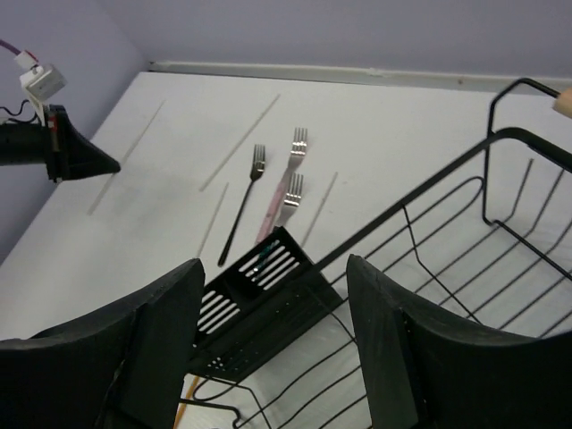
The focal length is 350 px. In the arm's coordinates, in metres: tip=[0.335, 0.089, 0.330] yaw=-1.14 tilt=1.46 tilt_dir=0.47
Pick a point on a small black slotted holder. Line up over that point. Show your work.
Small black slotted holder: pixel (256, 307)
Spot straight below the gripper: (378, 374)
Offset right in the picture ~ -0.084 m
Offset up in the picture ~ 0.041 m
Picture right, in the arm's axes = (cos(yaw), sin(yaw)) = (cos(-1.14), sin(-1.14)) = (0.418, -0.909)
Picture up, in the arm's axes = (-sin(yaw), cos(yaw)) = (0.909, 0.418)
Move = offset right * picture right + offset up * picture up = -0.084 * (0.418, -0.909) + 0.041 * (0.909, 0.418) = (0.002, 0.093) m
New position = tip + move = (0.335, 0.089) + (0.002, 0.093) = (0.337, 0.182) m
Distance to move = sqrt(0.002**2 + 0.093**2) = 0.093 m
Lined up before the move (within 0.02 m)? 0.093 >= 0.02, so no
